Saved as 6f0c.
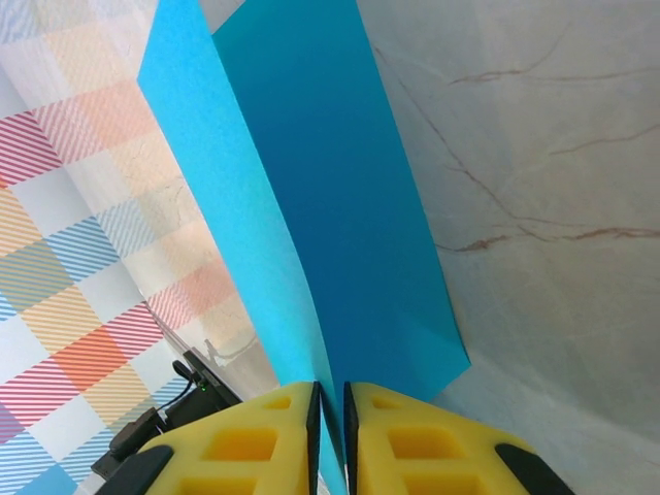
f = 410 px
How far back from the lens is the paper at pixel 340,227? About 8.3 cm
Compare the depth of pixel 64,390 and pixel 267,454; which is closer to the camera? Pixel 267,454
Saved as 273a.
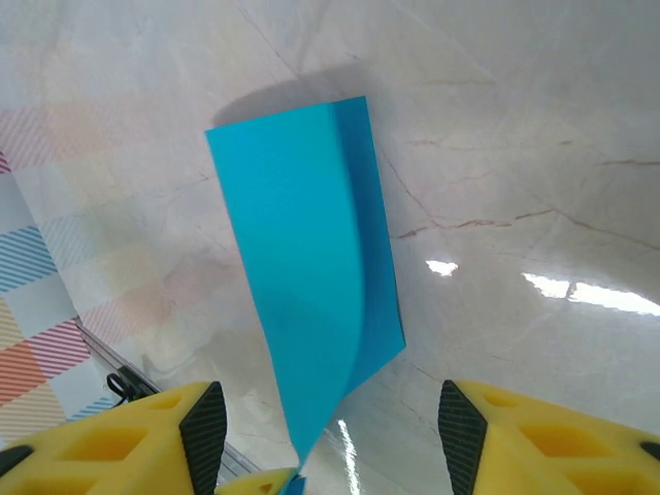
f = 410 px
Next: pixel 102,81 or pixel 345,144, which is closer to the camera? Pixel 345,144
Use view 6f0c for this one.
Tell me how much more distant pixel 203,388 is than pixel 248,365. About 18.0 cm
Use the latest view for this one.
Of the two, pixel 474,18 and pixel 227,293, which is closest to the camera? Pixel 474,18
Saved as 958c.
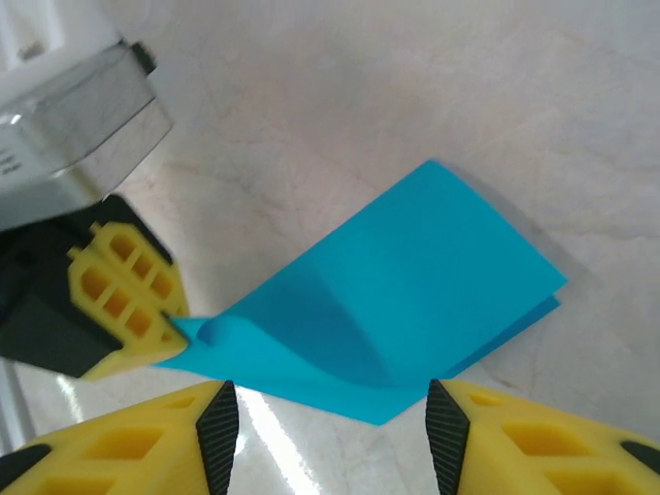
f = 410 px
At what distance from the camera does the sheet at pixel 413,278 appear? About 19.7 cm
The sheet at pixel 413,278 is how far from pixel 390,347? About 3.4 cm
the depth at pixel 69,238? About 14.2 cm
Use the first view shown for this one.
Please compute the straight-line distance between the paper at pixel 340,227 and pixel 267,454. About 4.4 cm
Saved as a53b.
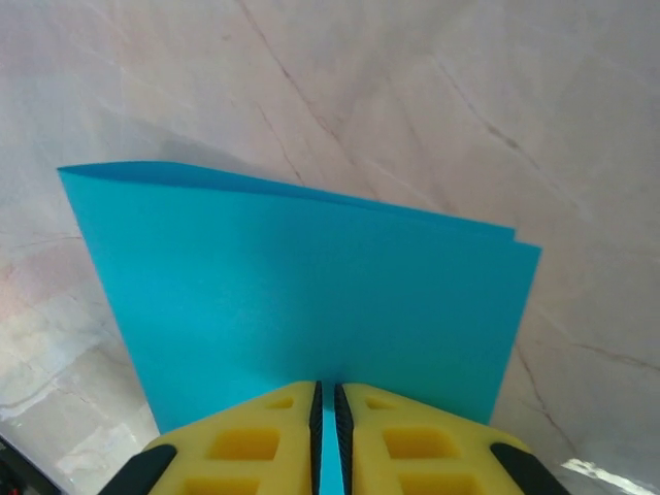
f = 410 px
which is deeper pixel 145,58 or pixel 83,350 Pixel 83,350
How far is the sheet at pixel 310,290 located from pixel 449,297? About 2.6 cm
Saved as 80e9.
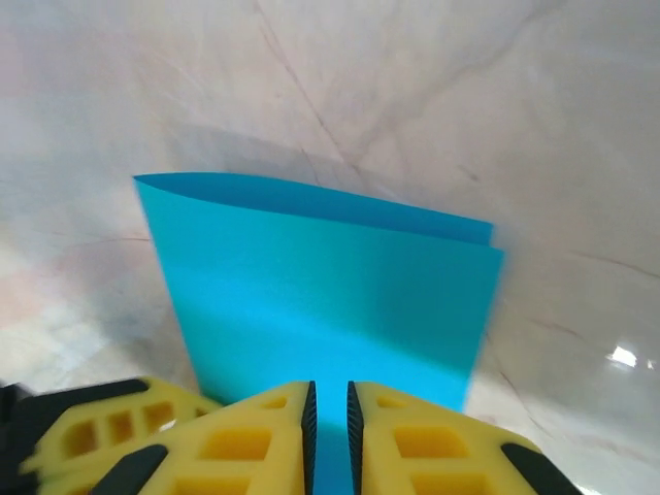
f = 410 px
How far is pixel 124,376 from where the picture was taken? About 20.4 cm
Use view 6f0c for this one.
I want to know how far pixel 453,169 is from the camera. About 7.4 cm
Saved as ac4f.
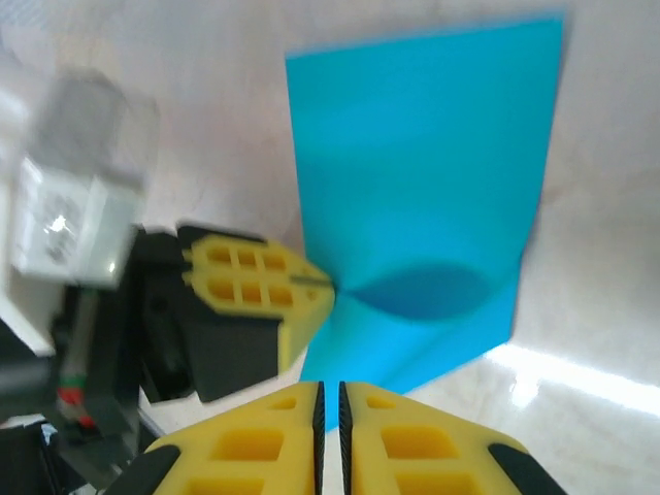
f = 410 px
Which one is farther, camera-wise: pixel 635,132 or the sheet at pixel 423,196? The sheet at pixel 423,196
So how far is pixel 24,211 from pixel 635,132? About 15.0 cm
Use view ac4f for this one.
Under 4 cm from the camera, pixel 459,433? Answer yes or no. No
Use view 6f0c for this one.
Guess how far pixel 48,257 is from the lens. About 63.2 cm
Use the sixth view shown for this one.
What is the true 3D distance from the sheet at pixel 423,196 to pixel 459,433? About 9.4 cm
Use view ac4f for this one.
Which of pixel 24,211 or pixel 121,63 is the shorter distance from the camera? Pixel 24,211
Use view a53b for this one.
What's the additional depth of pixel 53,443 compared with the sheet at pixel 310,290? About 19.2 cm
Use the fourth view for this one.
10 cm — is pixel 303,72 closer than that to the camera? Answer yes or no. Yes
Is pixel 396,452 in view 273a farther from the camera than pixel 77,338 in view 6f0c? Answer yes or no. No
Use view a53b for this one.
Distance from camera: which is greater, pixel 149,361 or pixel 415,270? Pixel 149,361
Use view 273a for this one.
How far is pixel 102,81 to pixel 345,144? About 21.1 cm
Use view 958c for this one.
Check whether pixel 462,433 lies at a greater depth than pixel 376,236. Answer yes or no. No
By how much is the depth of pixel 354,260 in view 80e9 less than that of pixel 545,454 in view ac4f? 3.1 cm
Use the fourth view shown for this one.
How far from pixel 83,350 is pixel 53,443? About 16.0 cm
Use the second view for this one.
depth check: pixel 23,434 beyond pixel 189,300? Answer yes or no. Yes
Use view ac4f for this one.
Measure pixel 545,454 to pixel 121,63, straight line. About 34.5 cm
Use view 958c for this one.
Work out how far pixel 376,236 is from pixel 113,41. About 14.3 cm
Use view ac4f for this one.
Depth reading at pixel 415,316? About 15.2 cm
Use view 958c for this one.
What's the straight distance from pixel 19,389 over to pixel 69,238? About 19.7 cm
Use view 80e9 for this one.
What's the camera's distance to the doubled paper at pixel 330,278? About 10.7 cm
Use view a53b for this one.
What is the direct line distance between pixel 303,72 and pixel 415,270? About 3.6 cm
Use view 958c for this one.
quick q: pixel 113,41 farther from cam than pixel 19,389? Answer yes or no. No
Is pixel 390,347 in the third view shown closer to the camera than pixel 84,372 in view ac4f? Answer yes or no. No
